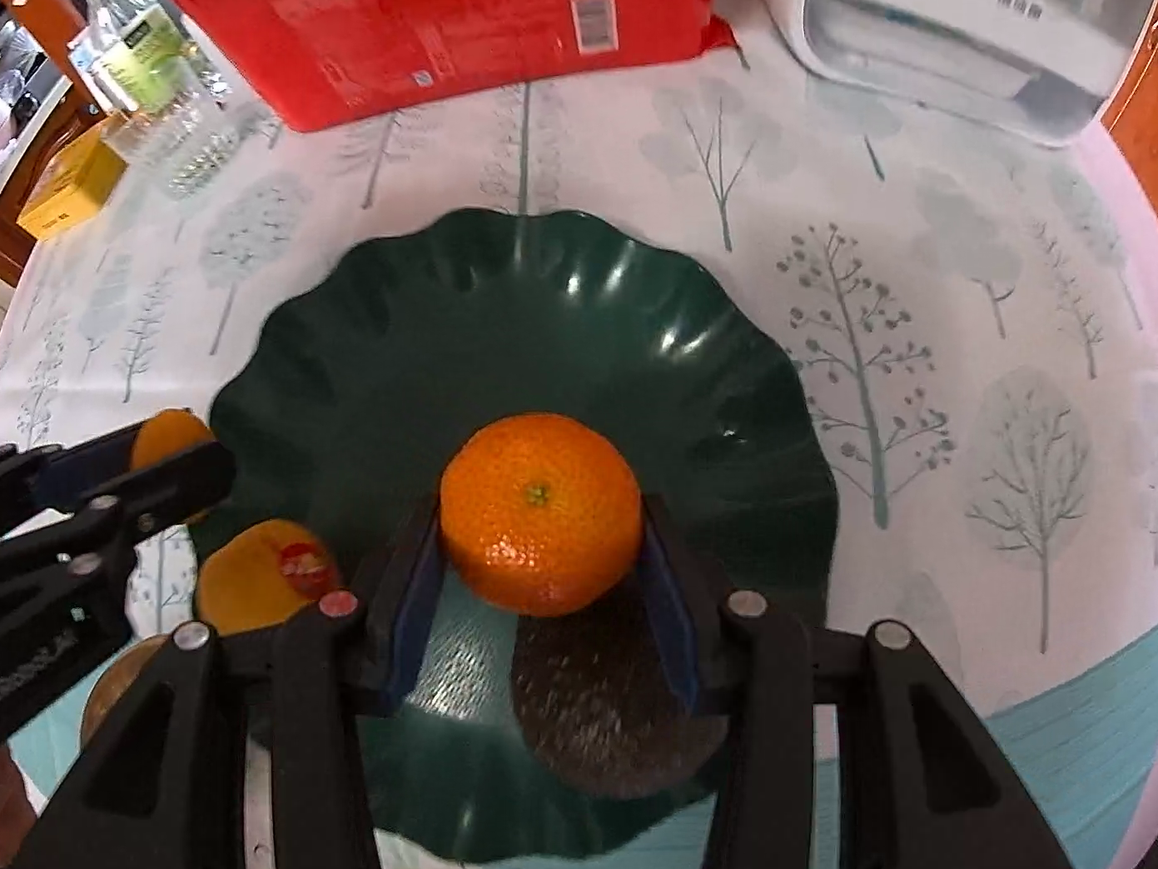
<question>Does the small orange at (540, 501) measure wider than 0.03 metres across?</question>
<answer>yes</answer>
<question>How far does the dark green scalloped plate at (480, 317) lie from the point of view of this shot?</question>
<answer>19.5 centimetres</answer>
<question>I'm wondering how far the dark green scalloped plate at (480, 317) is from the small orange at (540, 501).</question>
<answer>11.0 centimetres</answer>
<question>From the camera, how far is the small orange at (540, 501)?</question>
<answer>9.8 centimetres</answer>
